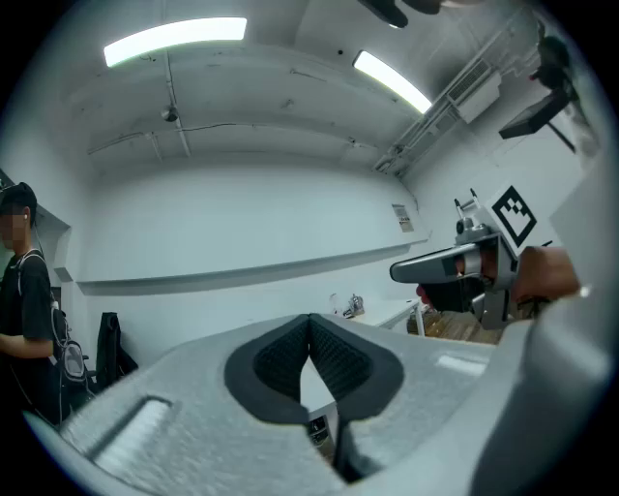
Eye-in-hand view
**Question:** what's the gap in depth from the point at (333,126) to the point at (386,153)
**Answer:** about 1.5 feet

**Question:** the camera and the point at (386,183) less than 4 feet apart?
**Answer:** no

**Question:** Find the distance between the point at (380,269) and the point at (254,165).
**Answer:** about 7.5 feet

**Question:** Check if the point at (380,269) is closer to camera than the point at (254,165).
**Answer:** no

